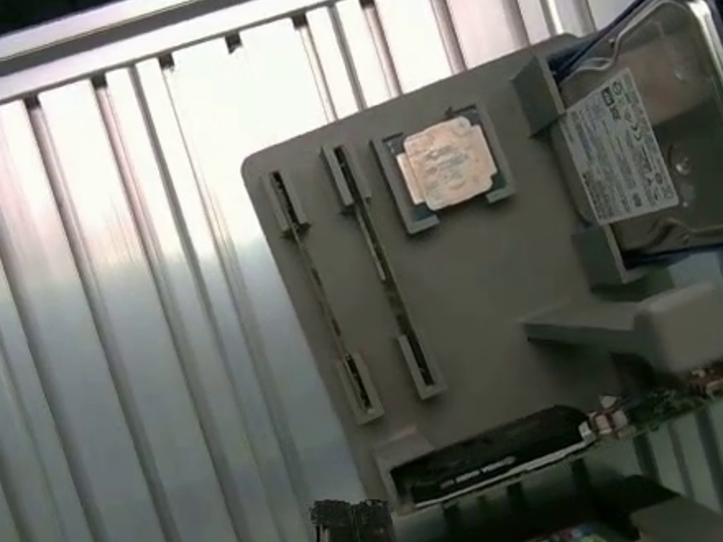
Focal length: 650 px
Question: Compute the depth of pixel (188, 293) in camera coordinates. Measure in centimeters. Tell me briefly.
Answer: Around 36.3 cm.

Question: Compute the depth of pixel (349, 375) in camera coordinates. Measure in centimeters. Tell me briefly.
Answer: Around 34.1 cm.

Question: Compute the depth of pixel (168, 278) in camera coordinates. Measure in centimeters. Tell me briefly.
Answer: Around 36.3 cm.

Question: Compute the depth of pixel (651, 156) in camera coordinates. Measure in centimeters. Tell me briefly.
Answer: Around 29.0 cm.

Question: Compute the depth of pixel (580, 15) in camera coordinates. Measure in centimeters. Tell me briefly.
Answer: Around 39.6 cm.

